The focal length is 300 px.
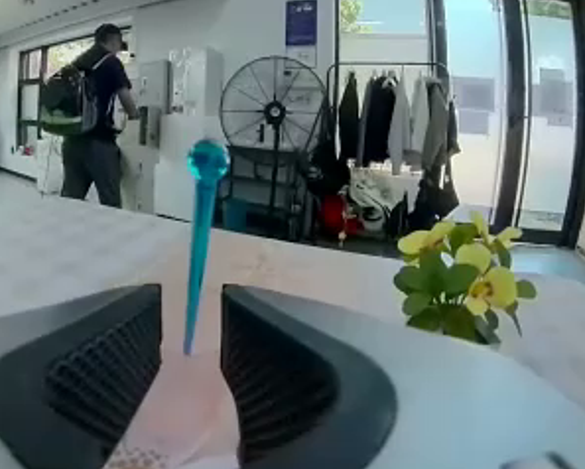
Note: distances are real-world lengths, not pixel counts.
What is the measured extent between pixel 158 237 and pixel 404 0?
3132mm

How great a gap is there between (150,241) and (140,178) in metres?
2.569

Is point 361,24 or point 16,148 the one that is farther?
point 16,148

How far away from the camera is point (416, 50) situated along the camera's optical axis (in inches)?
96.78

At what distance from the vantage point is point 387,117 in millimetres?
2302

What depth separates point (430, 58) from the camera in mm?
2455

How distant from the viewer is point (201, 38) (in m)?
2.505

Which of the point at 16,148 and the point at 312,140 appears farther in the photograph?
the point at 16,148

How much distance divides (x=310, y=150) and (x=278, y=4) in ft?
4.748

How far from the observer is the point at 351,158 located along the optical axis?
250.8 centimetres

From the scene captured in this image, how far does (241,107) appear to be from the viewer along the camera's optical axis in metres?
2.351

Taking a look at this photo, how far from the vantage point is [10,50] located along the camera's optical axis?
296.4cm

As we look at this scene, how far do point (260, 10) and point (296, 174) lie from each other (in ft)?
5.390

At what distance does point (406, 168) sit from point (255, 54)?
1776 mm

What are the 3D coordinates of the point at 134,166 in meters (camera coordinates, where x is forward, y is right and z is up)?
(2.636, -1.578, 0.634)

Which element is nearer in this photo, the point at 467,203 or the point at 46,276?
the point at 46,276

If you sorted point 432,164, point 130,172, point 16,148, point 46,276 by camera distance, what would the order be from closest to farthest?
point 46,276 → point 432,164 → point 130,172 → point 16,148

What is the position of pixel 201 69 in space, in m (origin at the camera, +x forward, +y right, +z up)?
(2.324, -0.784, 1.499)

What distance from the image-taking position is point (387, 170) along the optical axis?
2.691 m

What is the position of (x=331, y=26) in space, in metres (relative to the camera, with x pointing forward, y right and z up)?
(2.275, 0.464, 1.801)

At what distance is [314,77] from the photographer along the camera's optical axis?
2.455m

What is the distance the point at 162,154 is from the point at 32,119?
359.5cm

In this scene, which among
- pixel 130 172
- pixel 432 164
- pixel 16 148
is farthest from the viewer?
pixel 16 148
